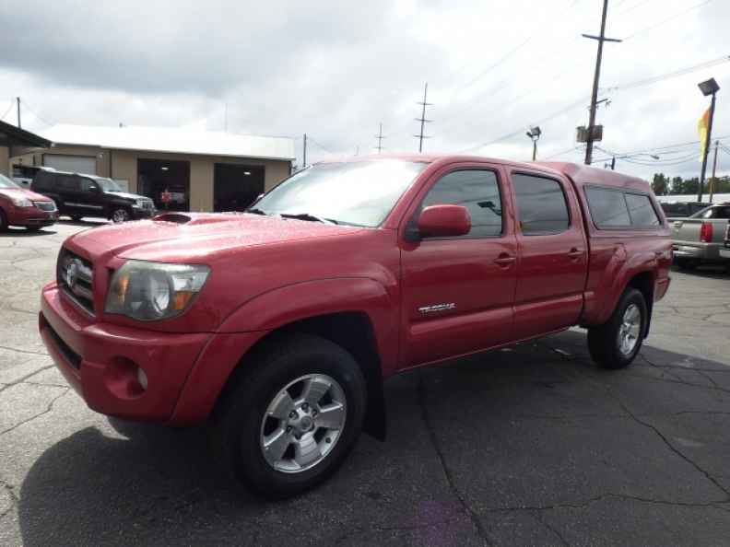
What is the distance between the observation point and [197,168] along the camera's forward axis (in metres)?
29.2

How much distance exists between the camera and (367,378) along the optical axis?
2.87 m

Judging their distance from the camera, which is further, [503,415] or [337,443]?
[503,415]

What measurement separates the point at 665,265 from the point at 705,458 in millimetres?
2686

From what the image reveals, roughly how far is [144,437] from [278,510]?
109cm

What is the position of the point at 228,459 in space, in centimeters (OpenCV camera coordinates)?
(-61, 83, 231)

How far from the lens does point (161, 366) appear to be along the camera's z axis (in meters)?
2.12

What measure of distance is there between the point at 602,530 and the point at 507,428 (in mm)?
1079

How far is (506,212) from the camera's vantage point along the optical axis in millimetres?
3577

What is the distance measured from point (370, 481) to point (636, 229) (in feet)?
12.5

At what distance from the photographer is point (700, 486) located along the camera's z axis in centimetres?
286

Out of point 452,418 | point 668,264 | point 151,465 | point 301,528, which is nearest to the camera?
point 301,528

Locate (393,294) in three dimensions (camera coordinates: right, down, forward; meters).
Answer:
(0.15, 0.11, 2.79)

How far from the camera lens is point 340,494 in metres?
2.59

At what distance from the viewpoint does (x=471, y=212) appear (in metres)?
3.38

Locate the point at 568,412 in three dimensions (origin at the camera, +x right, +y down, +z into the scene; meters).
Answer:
(1.49, 1.02, 3.81)

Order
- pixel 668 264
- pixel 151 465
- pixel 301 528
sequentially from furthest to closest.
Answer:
pixel 668 264, pixel 151 465, pixel 301 528

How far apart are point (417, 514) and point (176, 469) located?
50.3 inches

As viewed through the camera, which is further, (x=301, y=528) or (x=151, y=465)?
(x=151, y=465)

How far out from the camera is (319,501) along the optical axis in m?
2.53

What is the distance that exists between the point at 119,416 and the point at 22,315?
421 cm

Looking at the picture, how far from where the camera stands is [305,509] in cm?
246

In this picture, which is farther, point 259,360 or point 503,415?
point 503,415
